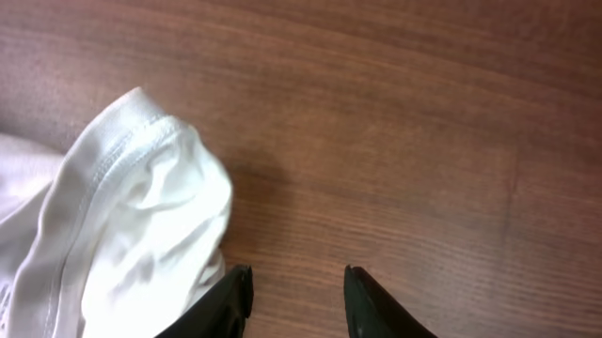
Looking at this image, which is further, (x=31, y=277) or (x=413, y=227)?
(x=413, y=227)

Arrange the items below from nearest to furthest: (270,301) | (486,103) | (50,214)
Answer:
(50,214) → (270,301) → (486,103)

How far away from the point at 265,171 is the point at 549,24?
0.213 metres

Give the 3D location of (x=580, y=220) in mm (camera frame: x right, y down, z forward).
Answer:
(171, 32, 183)

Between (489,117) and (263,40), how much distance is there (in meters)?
0.148

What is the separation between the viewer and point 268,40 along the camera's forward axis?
187 mm

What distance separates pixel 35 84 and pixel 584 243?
33.6 cm

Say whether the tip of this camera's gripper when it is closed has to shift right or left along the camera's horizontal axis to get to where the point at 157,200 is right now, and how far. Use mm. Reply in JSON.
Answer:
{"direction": "left", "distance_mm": 62}

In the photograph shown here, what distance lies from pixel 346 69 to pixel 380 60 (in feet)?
0.074

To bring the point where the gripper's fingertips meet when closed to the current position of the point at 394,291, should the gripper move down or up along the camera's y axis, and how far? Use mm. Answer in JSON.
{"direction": "down", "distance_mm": 34}

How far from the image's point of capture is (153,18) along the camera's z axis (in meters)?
0.185

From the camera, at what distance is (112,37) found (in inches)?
7.14

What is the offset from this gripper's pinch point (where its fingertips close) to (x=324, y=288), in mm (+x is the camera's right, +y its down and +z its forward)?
(14, 32, 73)

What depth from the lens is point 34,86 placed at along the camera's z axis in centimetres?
17.4

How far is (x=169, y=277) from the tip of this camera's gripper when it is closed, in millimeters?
70

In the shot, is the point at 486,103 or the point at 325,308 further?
the point at 486,103

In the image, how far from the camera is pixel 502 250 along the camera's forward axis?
0.177 meters

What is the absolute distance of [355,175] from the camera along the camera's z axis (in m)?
0.178

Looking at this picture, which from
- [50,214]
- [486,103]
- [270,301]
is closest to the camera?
[50,214]

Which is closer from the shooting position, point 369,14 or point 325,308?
point 325,308

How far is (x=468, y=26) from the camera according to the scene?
0.198 meters

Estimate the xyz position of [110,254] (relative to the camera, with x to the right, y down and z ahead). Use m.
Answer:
(-0.085, 0.039, 0.136)

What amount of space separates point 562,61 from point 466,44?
6.6 cm

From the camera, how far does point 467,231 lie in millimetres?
178

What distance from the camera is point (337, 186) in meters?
0.177

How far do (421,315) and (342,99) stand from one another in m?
0.132

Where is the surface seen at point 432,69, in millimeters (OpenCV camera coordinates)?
(85, -62, 192)
